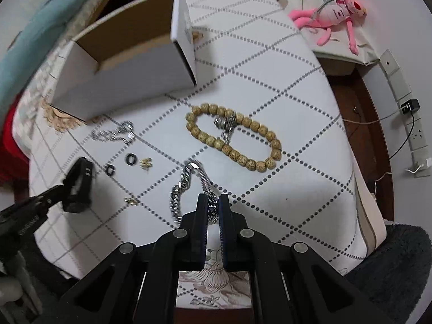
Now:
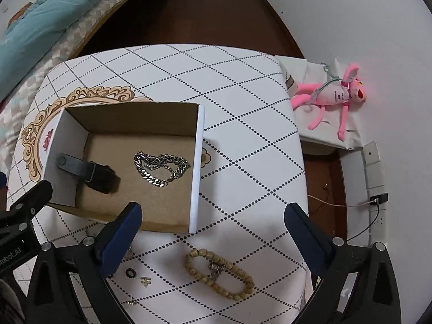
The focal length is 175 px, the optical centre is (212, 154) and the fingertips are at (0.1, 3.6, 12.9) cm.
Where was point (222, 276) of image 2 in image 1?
[235, 136]
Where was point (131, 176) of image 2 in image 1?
[129, 69]
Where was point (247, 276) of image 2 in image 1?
[266, 131]
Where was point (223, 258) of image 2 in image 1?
[230, 109]
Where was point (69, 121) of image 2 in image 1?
[78, 51]
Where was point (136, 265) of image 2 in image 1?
[137, 147]
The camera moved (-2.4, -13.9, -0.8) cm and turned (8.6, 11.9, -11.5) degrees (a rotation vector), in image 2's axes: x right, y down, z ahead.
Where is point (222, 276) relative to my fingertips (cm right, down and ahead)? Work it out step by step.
Same point in image 1: (235, 136)
Lens distortion: too large to triangulate
Depth by eye ≈ 17.3 cm
Right of the camera ≈ 1.1 cm
Down from the camera ≈ 14.8 cm
Offset = (right, down, depth) - fingertips = (1.1, 14.8, 17.3) - (0.1, 3.6, 12.9) = (1.0, 11.2, 4.4) cm
Would closing now pinch that exact spot? no
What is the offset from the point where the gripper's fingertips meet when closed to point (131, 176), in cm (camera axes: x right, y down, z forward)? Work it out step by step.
Same point in image 1: (129, 69)
Lens distortion: too large to triangulate
Depth by eye ≈ 20.2 cm
Right of the camera ≈ -10.2 cm
Down from the camera ≈ 2.8 cm
Offset = (right, down, depth) - fingertips = (-10.2, 2.8, 20.2) - (0.1, 3.6, 12.9) = (-10.3, -0.8, 7.3) cm
Would closing now pinch that exact spot? no
